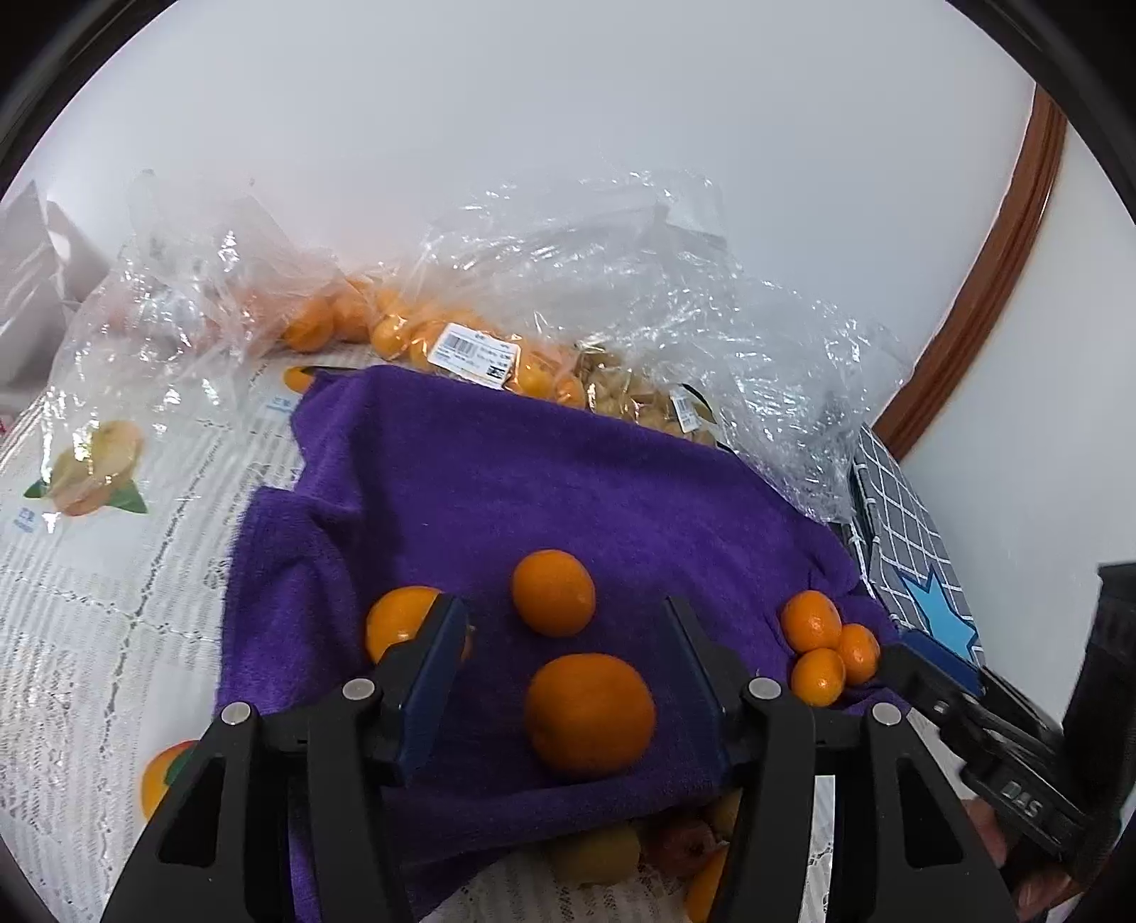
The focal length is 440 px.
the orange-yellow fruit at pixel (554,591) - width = 32mm
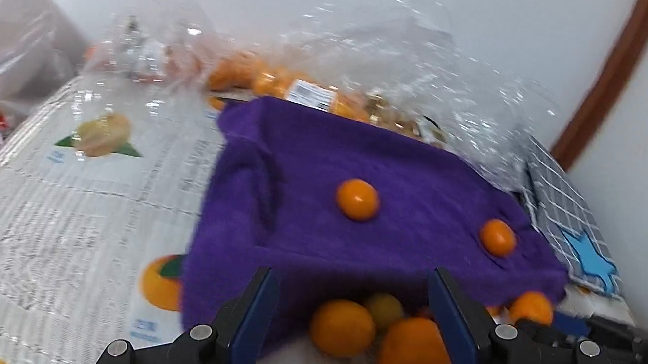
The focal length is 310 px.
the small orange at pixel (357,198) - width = 34mm
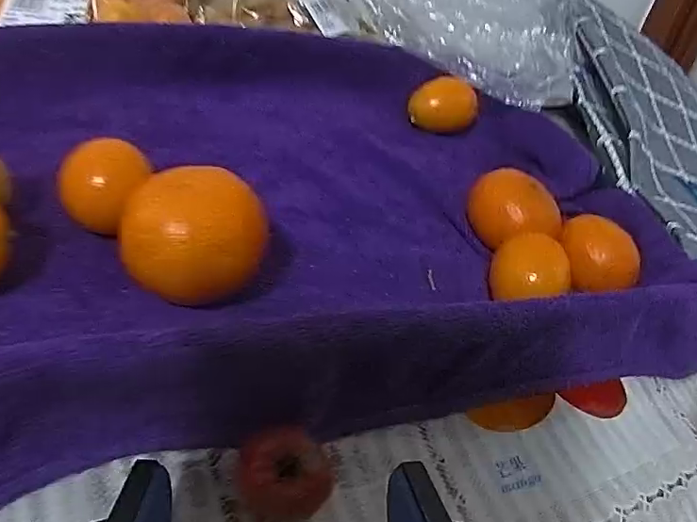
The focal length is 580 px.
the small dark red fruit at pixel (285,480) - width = 22mm
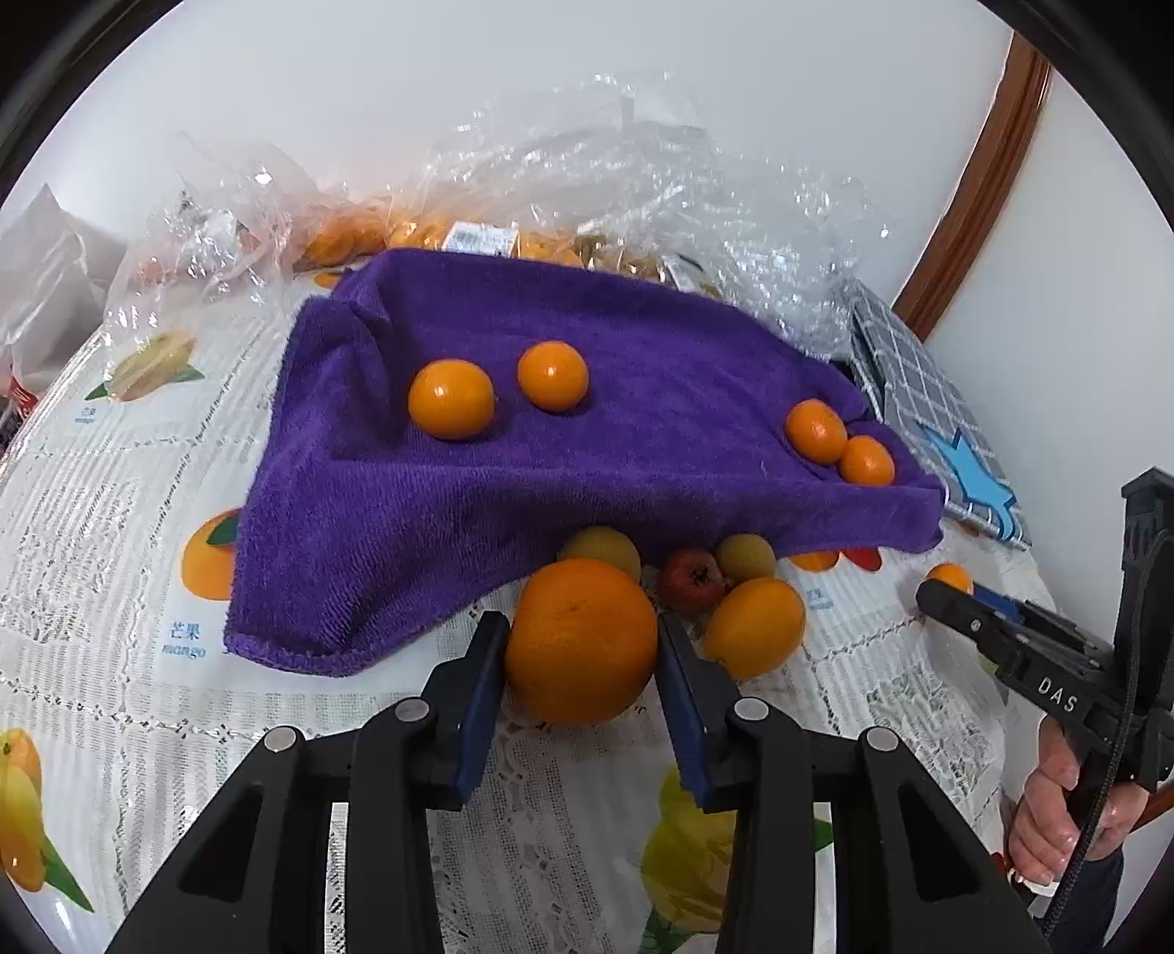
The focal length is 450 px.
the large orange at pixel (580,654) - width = 35mm
